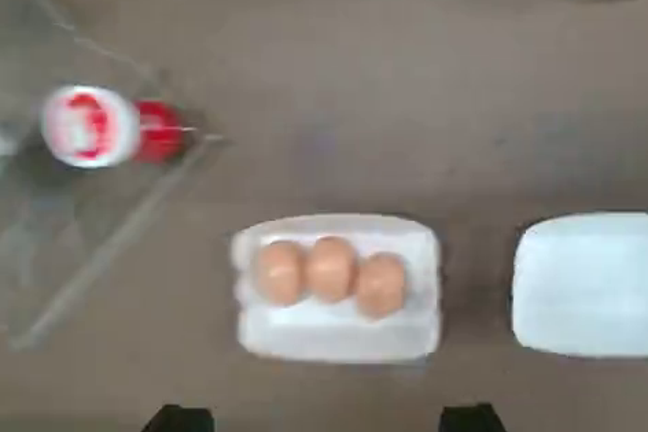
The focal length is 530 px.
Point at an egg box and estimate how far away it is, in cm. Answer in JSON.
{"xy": [312, 331], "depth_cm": 48.1}
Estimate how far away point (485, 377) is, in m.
0.486
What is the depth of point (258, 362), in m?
0.509
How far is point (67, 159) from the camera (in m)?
0.366
